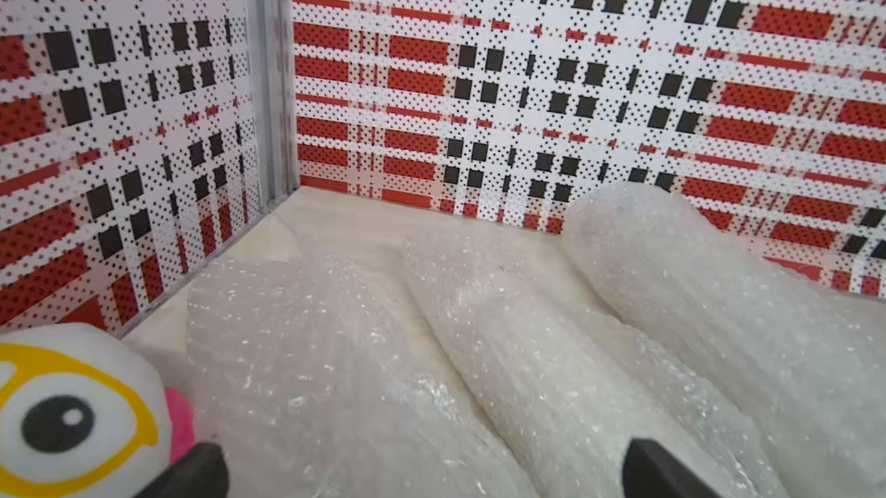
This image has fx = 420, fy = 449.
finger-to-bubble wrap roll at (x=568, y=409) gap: 13.9cm
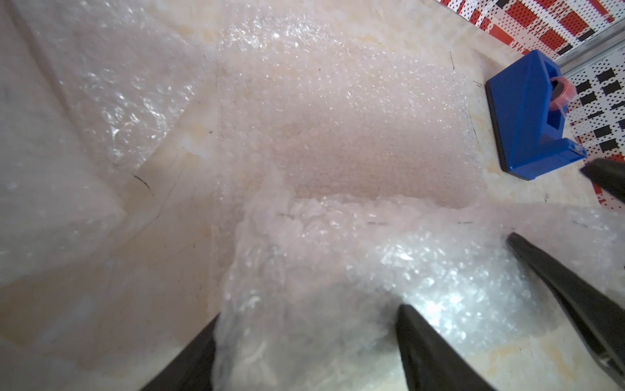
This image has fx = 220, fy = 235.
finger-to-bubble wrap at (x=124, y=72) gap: 14.1cm
